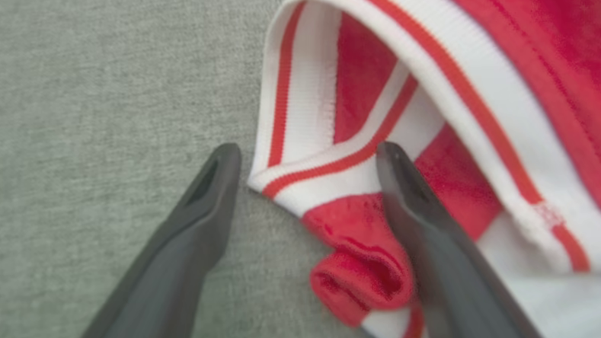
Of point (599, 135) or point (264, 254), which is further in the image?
point (264, 254)

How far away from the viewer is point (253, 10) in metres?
0.13

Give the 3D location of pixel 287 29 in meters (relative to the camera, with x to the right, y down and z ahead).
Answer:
(-0.003, -0.036, 0.092)

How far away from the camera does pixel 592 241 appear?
7.2 cm

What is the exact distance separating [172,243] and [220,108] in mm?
49

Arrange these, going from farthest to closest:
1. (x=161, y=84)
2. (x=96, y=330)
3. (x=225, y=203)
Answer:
(x=161, y=84) > (x=225, y=203) > (x=96, y=330)

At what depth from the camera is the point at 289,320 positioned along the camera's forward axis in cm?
9.1

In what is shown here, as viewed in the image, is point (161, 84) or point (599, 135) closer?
point (599, 135)

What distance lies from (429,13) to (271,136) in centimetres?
5.1

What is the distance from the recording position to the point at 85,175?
4.26 inches

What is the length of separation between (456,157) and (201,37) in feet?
0.30

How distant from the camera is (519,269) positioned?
0.259ft

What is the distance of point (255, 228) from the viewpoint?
0.10m

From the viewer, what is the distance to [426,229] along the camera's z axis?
75 millimetres

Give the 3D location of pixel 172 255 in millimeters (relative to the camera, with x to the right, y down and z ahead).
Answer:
(-24, 16, 74)

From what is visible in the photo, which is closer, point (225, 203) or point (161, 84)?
point (225, 203)

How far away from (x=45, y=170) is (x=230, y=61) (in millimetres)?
62

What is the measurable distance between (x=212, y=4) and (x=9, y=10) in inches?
3.25

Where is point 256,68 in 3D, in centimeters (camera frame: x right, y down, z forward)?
(-1.4, -3.2, 11.6)

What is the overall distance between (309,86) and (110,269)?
0.07 metres

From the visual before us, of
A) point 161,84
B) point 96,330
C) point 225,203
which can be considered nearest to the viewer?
point 96,330

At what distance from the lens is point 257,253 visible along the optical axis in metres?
0.10

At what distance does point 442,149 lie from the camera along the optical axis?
0.297 feet
